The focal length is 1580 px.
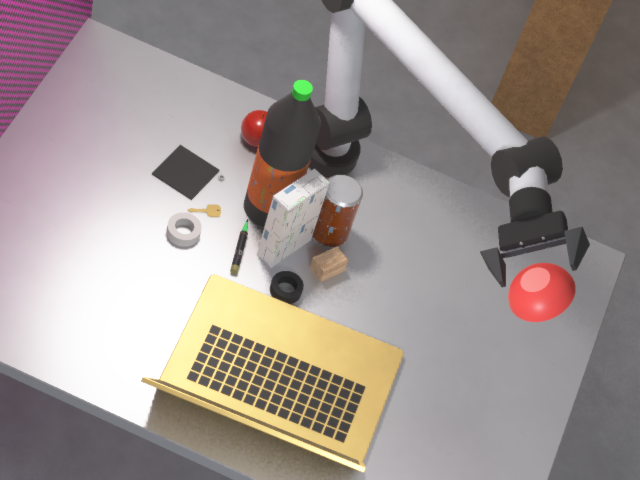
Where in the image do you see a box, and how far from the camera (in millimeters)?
(292, 217), 2531 millimeters

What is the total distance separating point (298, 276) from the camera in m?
2.60

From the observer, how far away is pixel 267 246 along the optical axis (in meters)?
2.60

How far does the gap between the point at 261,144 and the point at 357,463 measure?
0.58 m

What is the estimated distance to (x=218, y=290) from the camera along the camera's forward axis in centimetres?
256.1

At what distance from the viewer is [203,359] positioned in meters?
2.48

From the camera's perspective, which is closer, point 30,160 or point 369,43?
point 30,160

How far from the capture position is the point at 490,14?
13.631 feet

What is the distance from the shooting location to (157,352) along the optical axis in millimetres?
2484

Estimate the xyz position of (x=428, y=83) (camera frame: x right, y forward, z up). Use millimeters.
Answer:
(170, 2487, 246)

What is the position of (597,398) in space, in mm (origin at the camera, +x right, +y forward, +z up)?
(613, 3498, -350)

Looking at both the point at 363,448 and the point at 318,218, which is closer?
the point at 363,448

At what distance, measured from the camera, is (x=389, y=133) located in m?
3.84

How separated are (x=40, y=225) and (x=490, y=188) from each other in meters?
1.50

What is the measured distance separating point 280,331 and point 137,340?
22.9cm

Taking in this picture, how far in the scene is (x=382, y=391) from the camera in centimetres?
250.9

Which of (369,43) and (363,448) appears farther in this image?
(369,43)

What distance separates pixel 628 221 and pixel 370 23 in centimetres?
149.9
